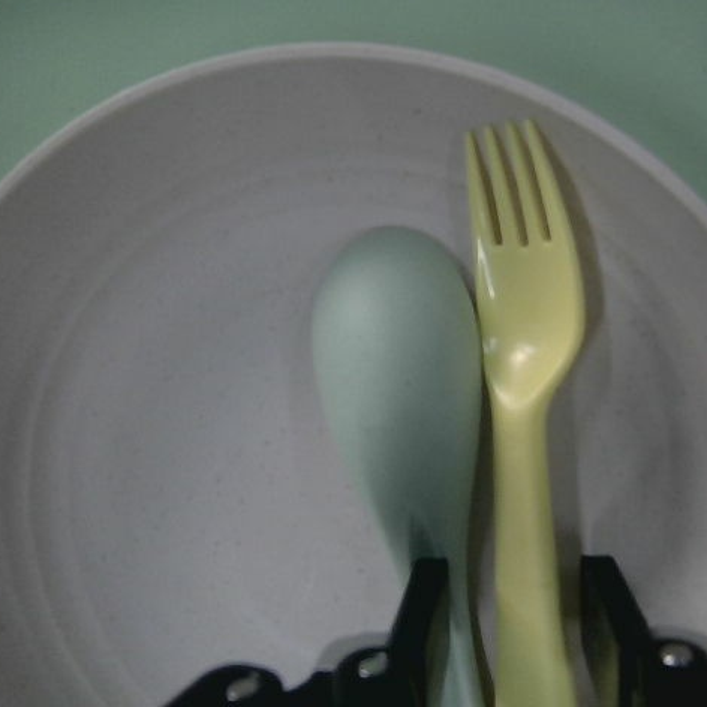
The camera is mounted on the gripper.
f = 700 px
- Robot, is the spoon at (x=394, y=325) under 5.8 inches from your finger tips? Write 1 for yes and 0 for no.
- 1
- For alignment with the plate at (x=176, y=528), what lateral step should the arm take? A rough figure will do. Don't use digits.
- left: three inches
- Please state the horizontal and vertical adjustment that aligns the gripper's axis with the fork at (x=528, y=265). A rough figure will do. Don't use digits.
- right: zero inches and up: three inches
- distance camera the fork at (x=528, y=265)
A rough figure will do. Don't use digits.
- six inches
